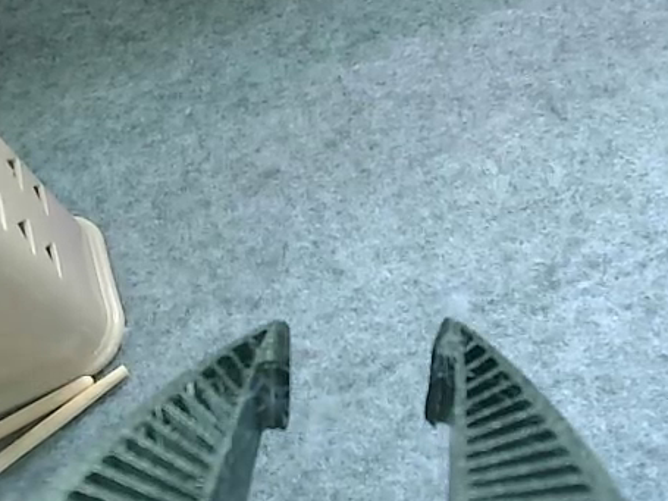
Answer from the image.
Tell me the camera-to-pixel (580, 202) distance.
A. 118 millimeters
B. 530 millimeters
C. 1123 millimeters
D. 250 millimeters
D
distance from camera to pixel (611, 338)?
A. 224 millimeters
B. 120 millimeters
A
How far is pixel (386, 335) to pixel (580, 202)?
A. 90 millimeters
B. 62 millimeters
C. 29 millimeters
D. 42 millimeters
A
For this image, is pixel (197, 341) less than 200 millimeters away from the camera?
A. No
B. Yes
A
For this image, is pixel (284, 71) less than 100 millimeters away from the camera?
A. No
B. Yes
A
